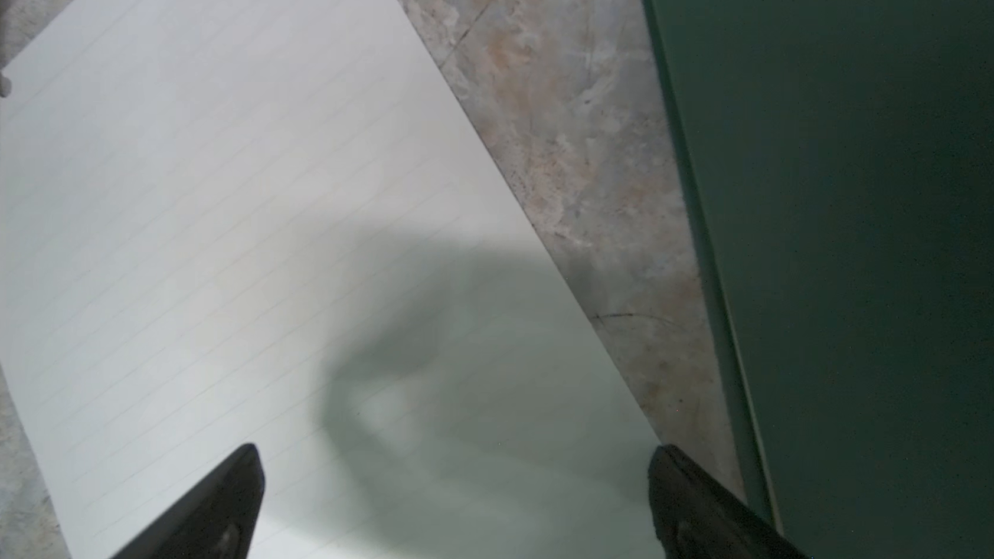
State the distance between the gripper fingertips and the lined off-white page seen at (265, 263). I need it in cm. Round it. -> 8 centimeters
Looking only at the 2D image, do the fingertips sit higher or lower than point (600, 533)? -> higher
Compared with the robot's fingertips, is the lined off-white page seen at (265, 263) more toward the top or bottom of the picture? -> top
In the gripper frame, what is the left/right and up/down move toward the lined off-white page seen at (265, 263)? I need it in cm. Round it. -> left: 6 centimeters; up: 3 centimeters
